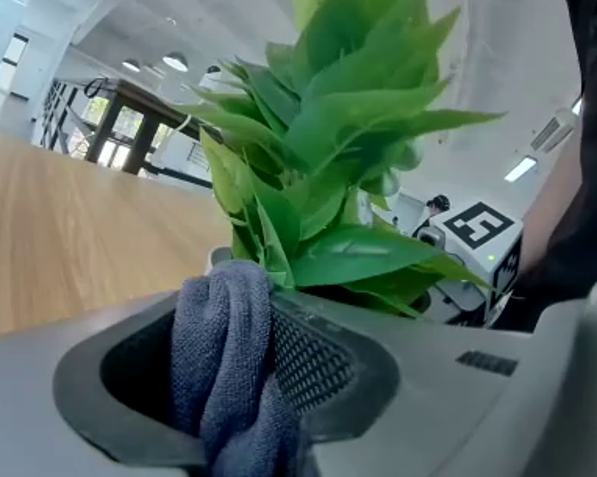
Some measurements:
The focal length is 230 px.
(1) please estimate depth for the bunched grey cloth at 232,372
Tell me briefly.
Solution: Roughly 84 millimetres from the viewpoint.
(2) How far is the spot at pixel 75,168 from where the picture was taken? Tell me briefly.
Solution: It's 358 millimetres away.
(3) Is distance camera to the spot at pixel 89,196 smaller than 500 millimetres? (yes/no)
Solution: Yes.
